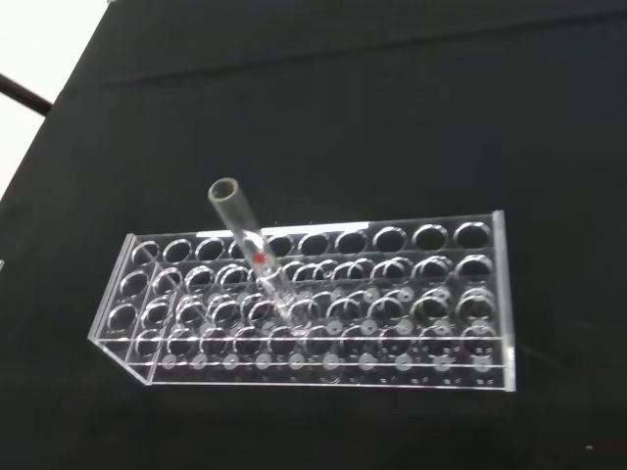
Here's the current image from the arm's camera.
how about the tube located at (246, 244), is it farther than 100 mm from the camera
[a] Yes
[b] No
[a] Yes
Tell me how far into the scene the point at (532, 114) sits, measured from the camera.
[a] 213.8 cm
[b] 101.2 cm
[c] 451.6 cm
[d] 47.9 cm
[d] 47.9 cm
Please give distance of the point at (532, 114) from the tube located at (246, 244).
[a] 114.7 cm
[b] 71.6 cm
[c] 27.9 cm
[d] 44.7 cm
[c] 27.9 cm
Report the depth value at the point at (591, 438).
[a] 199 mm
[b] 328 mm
[b] 328 mm
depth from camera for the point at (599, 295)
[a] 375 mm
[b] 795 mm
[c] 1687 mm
[a] 375 mm
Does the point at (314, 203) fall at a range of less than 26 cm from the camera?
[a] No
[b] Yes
[a] No
